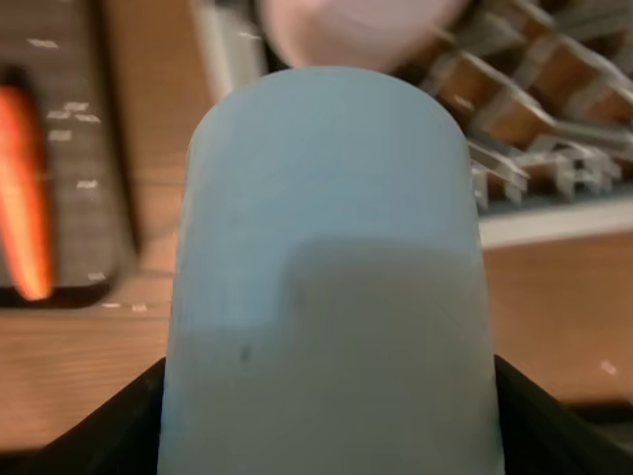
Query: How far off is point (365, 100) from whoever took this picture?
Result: 8.3 centimeters.
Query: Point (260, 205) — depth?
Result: 7.6 centimeters.
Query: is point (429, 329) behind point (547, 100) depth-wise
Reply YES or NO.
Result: NO.
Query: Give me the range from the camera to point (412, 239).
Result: 7.5 centimeters.
